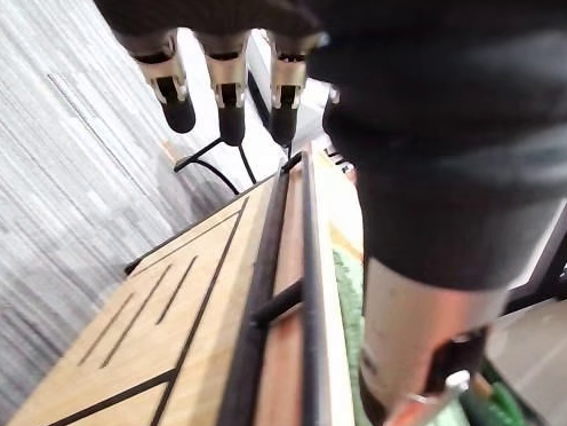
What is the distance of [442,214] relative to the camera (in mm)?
63

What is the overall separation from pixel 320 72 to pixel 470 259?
1.75 inches

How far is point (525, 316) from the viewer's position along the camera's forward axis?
823mm

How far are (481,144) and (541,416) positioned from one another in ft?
2.656

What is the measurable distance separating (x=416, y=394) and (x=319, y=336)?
0.099 meters

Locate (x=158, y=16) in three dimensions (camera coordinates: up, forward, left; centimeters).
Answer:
(4.2, 7.4, 2.7)

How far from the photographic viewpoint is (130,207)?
1014 millimetres

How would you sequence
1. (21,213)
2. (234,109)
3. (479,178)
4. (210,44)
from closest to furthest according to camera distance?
(479,178) → (210,44) → (234,109) → (21,213)

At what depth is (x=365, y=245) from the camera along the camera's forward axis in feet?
0.278

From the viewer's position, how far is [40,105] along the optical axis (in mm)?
937

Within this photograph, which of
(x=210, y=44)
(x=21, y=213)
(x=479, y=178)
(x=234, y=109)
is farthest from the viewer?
(x=21, y=213)

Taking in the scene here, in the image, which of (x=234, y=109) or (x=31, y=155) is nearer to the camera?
(x=234, y=109)

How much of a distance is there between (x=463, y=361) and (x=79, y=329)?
0.832 meters

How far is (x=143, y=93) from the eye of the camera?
1.441m

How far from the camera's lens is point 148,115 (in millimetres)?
1371

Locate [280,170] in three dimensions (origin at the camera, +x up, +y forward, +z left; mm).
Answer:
(86, 693, 7)

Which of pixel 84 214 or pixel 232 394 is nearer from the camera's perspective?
pixel 232 394

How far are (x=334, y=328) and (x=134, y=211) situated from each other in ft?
3.081

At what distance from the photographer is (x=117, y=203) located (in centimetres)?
98.2

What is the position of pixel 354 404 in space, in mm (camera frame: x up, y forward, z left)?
(-101, 182, -37)

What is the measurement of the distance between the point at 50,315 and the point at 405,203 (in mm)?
844

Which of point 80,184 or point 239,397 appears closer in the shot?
point 239,397

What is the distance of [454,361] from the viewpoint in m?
0.096
